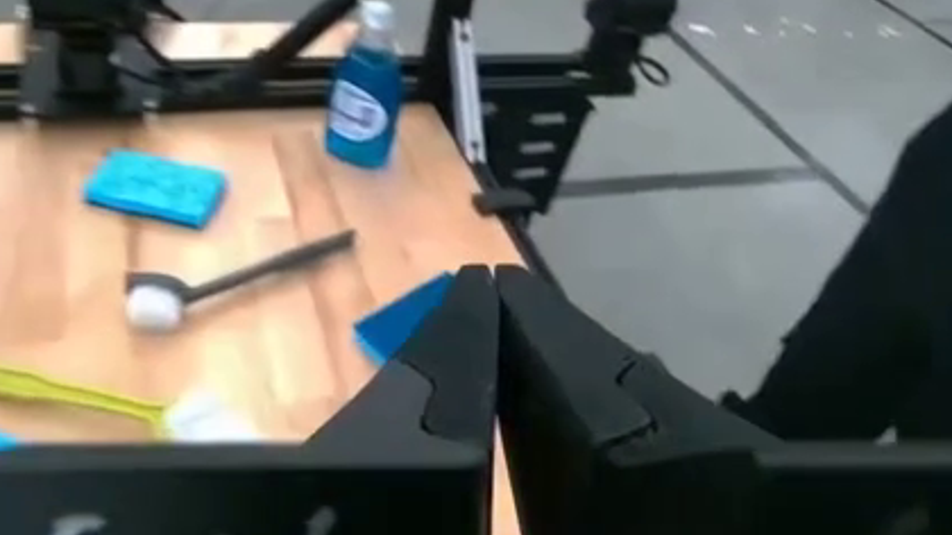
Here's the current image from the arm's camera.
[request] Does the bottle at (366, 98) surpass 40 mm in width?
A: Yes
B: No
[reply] A
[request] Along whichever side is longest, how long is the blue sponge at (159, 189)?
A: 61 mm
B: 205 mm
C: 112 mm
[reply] C
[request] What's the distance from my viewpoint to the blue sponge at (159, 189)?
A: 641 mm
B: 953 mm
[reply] A
